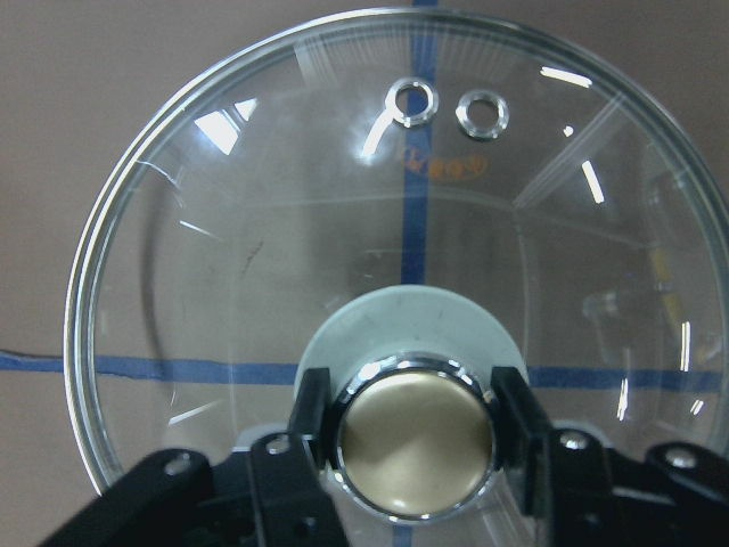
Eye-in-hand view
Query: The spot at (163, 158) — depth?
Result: 8.5 in
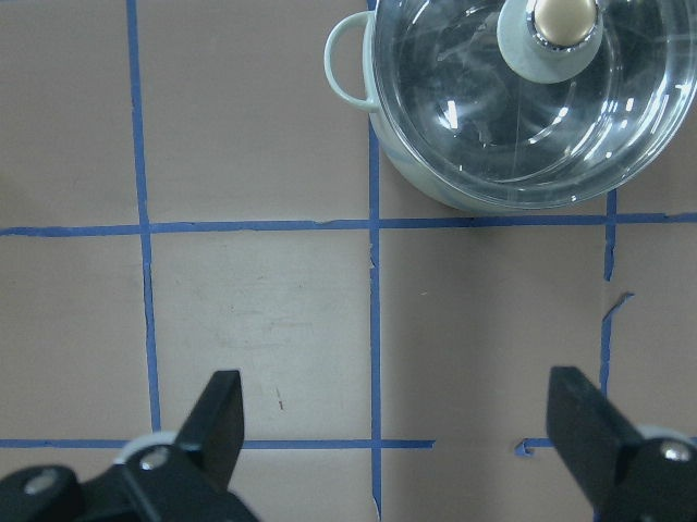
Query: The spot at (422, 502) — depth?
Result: 21.6 in
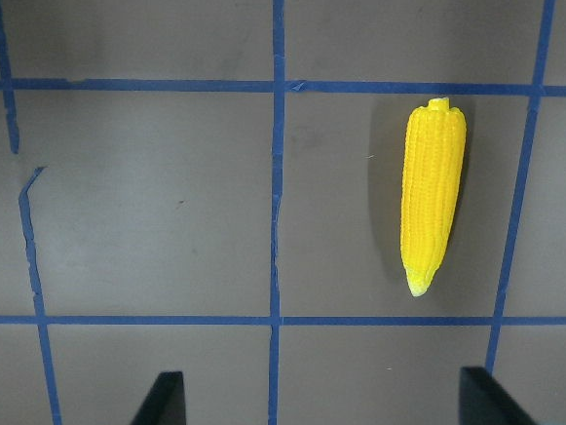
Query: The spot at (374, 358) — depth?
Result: 19.3 in
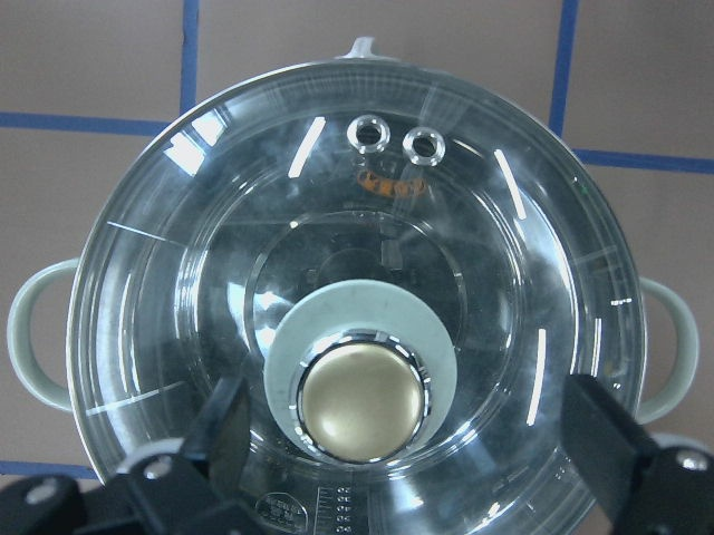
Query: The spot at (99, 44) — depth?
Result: 13.1 in
